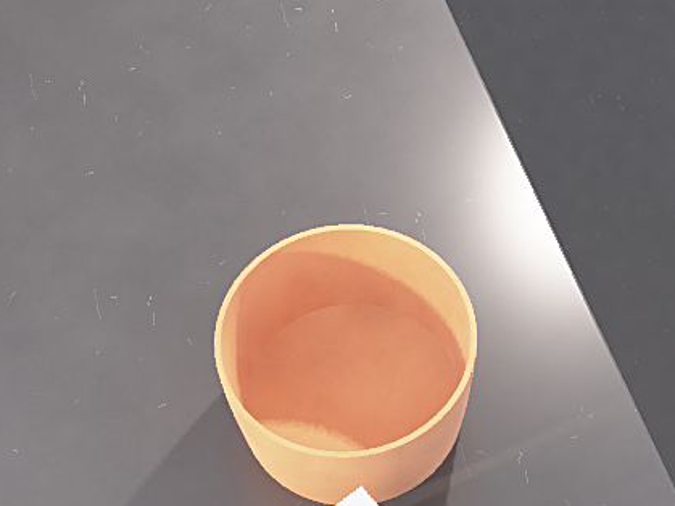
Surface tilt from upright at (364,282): 5 degrees
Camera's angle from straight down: 31 degrees
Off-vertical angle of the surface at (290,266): 3 degrees
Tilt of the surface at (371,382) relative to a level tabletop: 0 degrees
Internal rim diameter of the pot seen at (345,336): 151 mm
